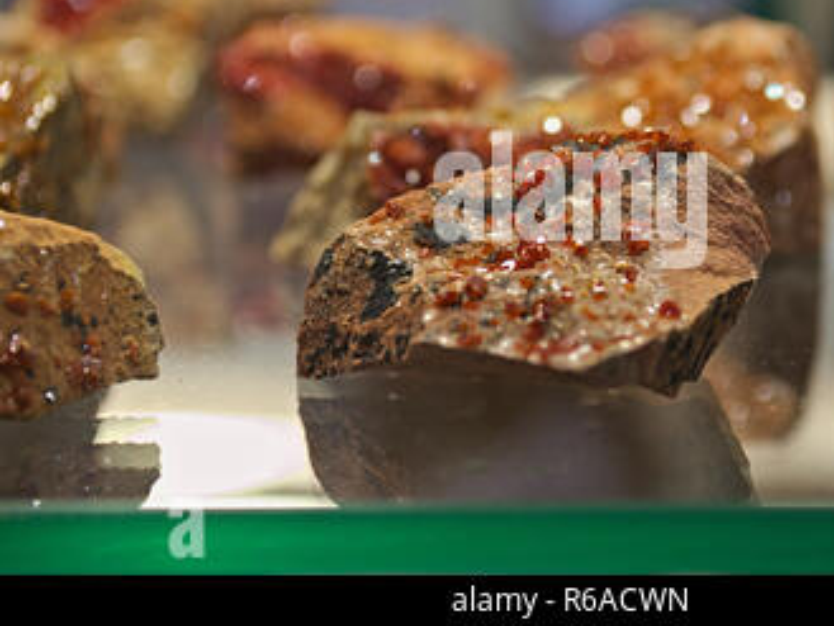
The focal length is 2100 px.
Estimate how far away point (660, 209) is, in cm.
33.5
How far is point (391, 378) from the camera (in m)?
0.331
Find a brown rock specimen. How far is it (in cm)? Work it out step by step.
Position in the image: (536, 282)
Endpoints: (307, 307), (764, 252)
Apparent span = √((764 − 307)² + (307 − 252)²) = 460 px
Actual span ≈ 7.0 cm
Depth = focal length × actual span ÷ apparent span = 2100 × 7.0 ÷ 460 = 32.0 cm
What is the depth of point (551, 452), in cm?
30.9
